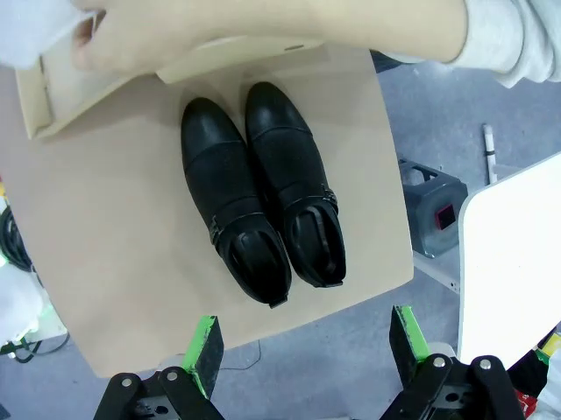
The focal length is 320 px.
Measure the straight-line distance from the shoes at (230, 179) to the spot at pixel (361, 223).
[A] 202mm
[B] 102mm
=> [A]
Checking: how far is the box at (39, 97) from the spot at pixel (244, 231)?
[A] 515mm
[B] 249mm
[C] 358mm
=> [C]
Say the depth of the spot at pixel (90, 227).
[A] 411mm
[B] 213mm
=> [A]
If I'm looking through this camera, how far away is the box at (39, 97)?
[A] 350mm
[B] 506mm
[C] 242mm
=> [A]
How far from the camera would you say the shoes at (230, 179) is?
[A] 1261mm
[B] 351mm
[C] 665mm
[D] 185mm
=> [B]
